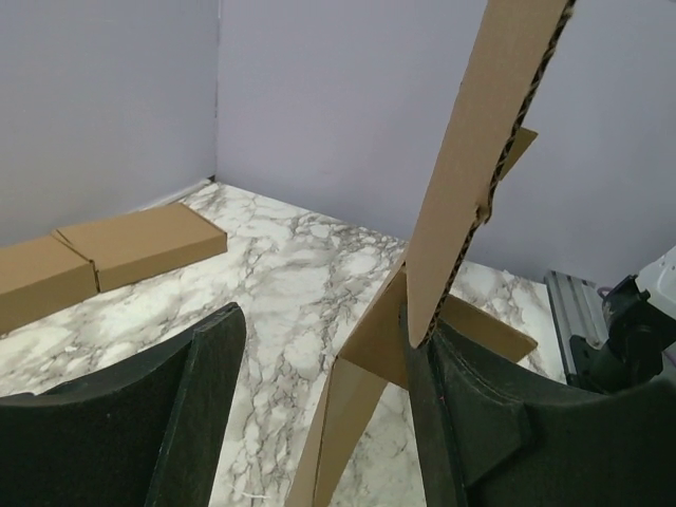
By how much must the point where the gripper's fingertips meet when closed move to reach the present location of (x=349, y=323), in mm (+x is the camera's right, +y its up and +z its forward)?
(17, -70, 422)

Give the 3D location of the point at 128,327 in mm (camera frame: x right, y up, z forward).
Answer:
(-253, -81, 487)

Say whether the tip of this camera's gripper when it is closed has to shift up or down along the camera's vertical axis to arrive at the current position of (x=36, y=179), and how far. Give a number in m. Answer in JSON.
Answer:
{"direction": "up", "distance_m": 0.126}

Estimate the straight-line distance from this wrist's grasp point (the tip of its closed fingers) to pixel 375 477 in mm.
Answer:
303

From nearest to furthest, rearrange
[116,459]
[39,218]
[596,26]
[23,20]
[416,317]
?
[116,459] → [416,317] → [23,20] → [39,218] → [596,26]

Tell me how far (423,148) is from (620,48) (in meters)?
0.333

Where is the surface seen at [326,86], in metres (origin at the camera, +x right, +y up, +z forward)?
(-0.029, 0.329, 0.785)

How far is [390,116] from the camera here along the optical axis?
77.3 centimetres

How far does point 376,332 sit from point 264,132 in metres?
0.778

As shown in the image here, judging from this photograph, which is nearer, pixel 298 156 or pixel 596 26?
pixel 596 26

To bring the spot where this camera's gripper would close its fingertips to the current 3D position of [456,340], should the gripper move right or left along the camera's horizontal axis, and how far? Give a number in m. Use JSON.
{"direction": "right", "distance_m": 0.036}

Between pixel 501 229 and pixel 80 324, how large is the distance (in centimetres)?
70.7

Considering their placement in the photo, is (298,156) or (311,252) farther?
(298,156)

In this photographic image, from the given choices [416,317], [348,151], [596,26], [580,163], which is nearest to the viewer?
[416,317]

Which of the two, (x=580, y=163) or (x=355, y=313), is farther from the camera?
(x=580, y=163)

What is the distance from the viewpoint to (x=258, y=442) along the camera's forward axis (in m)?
0.394

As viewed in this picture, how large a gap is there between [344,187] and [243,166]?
9.33 inches

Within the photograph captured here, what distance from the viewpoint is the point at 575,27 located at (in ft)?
2.061

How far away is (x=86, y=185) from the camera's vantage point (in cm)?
62.5

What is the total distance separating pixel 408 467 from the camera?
15.79 inches

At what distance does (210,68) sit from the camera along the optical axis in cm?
81.8

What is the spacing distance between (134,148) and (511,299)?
0.693 meters

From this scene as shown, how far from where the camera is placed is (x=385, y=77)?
2.447 ft

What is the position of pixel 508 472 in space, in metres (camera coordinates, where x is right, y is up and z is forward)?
(0.025, -0.032, 0.061)

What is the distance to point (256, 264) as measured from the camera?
25.76 inches

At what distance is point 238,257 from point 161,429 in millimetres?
598

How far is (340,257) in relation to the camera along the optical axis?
72.3cm
